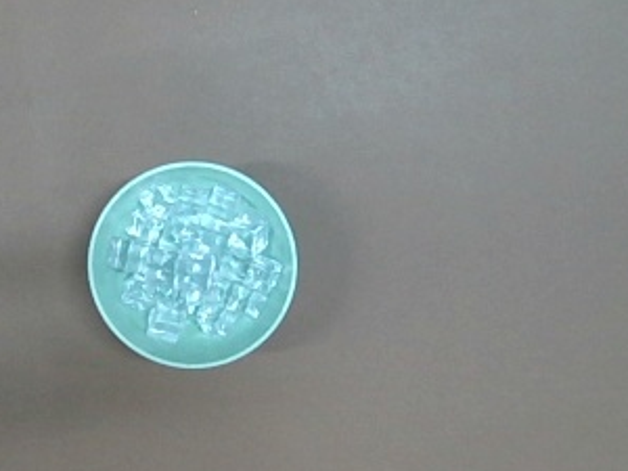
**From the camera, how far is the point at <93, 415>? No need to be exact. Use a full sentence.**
The distance between the lens and the point at <93, 415> is 574 mm.

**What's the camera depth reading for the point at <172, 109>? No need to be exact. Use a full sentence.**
Along the camera's viewing axis, the point at <172, 109> is 556 mm out.

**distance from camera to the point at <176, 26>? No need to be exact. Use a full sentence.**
The distance between the camera and the point at <176, 26> comes out to 549 mm.

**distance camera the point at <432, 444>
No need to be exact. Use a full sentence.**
From the lens, the point at <432, 444> is about 602 mm away.

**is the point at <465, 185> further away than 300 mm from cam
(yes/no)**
yes

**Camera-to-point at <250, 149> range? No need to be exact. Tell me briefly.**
The scene depth at the point at <250, 149> is 564 mm.

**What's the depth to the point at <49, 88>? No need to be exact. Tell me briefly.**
The depth of the point at <49, 88> is 545 mm.

